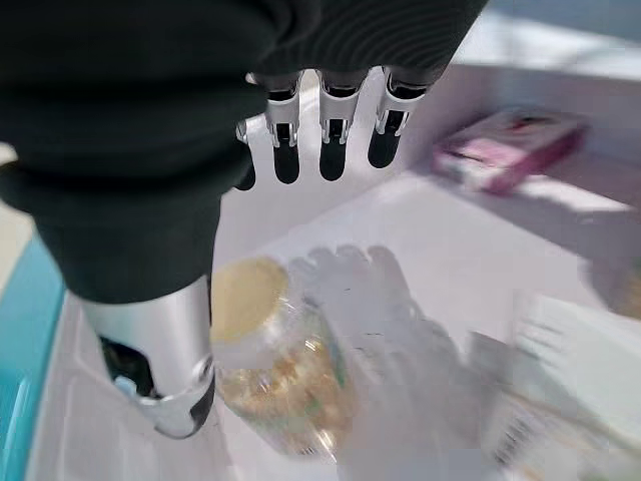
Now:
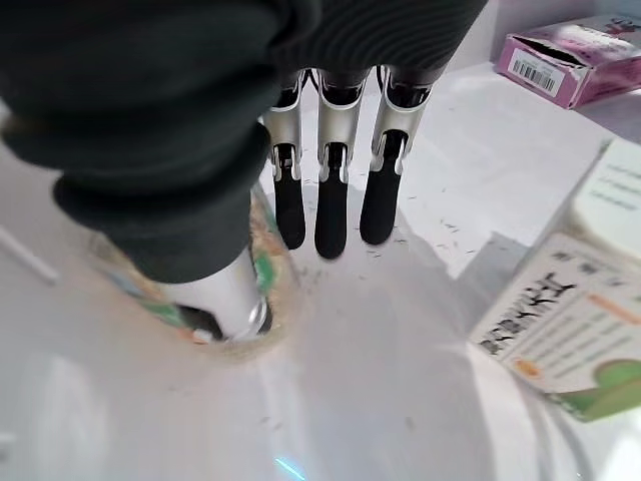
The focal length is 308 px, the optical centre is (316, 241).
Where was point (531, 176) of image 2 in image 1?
[486, 268]
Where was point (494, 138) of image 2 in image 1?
[447, 236]
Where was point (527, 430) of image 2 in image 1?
out of view
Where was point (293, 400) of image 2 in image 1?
out of view
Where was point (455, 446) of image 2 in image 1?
out of view
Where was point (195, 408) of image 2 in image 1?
out of view
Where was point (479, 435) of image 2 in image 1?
out of view
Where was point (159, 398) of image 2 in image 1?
out of view
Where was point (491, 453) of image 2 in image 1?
out of view
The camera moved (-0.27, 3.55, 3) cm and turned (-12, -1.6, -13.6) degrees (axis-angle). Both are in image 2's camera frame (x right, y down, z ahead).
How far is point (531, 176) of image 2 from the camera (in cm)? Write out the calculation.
Same point in image 1: (486, 268)
Lens distortion: small
Without the rotation = (486, 268) rotated by (12, 1.6, 13.6) degrees = (492, 244)
Shift in y = 244 − 176 = 68 px
Pixels from centre = 244 − 241 = 3 px
Depth = (focal length × move down − pixels from centre × move ahead) / shift = (308 × 3.55 − 3 × 3) / 68 = (1093.4 − 9) / 68 = 1084.4 / 68 = 15.9 cm
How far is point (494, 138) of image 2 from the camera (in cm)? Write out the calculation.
Same point in image 1: (447, 236)
Lens distortion: small
Without the rotation = (447, 236) rotated by (12, 1.6, 13.6) degrees = (464, 204)
Shift in y = 204 − 138 = 66 px
Pixels from centre = 204 − 241 = -37 px
Depth = (focal length × move down − pixels from centre × move ahead) / shift = (308 × 3.55 − (-37) × 3) / 66 = (1093.4 − (-111)) / 66 = 1204.4 / 66 = 18.2 cm
